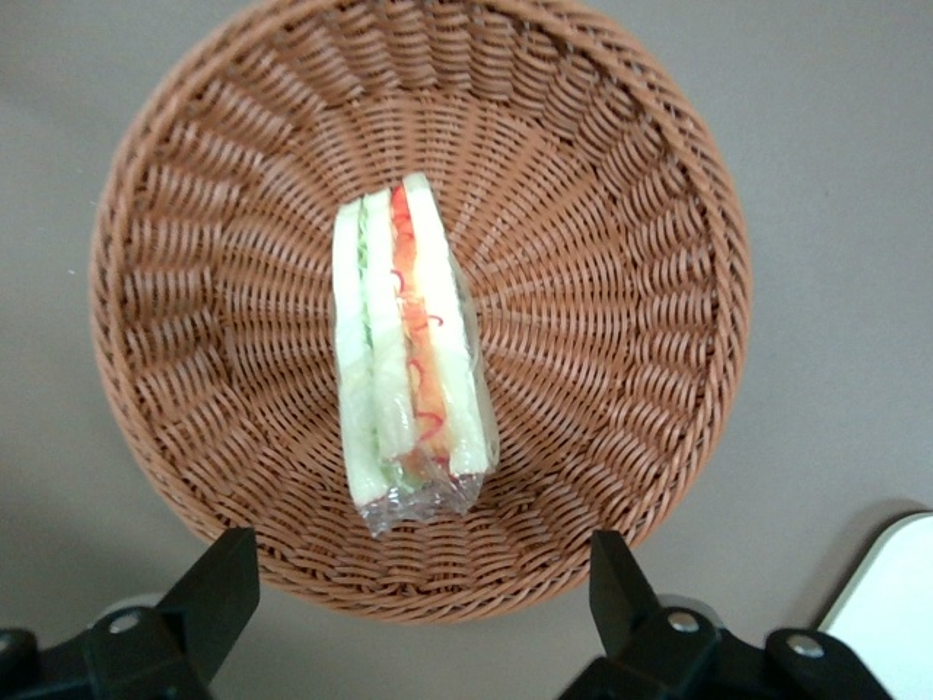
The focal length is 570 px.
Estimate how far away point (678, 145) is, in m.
0.234
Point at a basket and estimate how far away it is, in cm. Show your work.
Location: (629, 188)
Edges: (92, 311), (750, 311)
Size in pixels = 750 - 92 = 658 px
Physical size ≈ 29.0 cm
Distance from the camera = focal length × physical size / size in pixels = 570 × 29.0 / 658 = 25.1 cm
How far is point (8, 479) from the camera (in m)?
0.315
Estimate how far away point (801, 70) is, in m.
0.288
